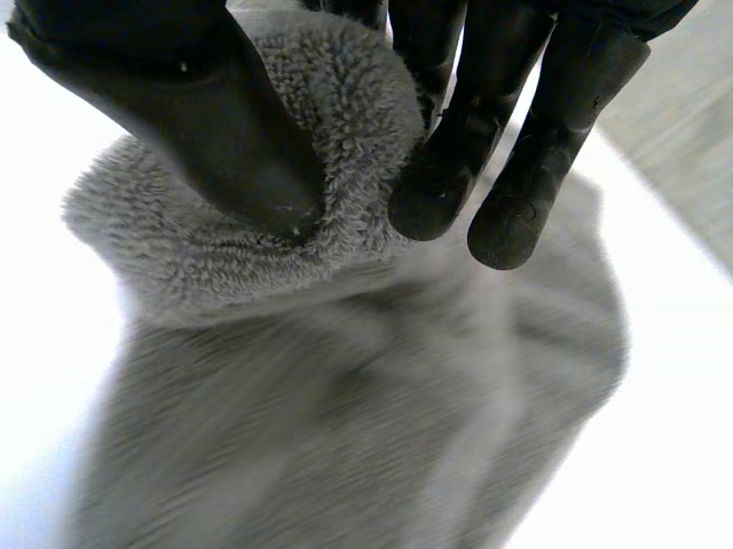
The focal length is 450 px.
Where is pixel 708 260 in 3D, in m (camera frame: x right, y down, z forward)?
(0.425, -0.013, 0.549)

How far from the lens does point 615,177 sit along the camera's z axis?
56.7 centimetres

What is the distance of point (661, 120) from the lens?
1.913 ft

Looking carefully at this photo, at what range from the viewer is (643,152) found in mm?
605

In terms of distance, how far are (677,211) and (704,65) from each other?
0.577 ft

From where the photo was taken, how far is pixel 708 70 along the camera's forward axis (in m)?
0.540

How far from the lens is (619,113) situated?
2.034ft

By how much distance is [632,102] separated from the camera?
23.81 inches

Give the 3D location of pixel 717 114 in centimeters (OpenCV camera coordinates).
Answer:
(42.9, -18.8, 54.0)

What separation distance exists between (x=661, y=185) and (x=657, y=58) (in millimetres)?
162

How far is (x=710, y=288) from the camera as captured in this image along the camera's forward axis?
50.4 cm

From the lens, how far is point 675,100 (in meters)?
0.569

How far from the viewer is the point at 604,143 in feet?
2.063

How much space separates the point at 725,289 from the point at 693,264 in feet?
0.161

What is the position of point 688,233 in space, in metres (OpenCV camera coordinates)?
(0.417, -0.047, 0.570)
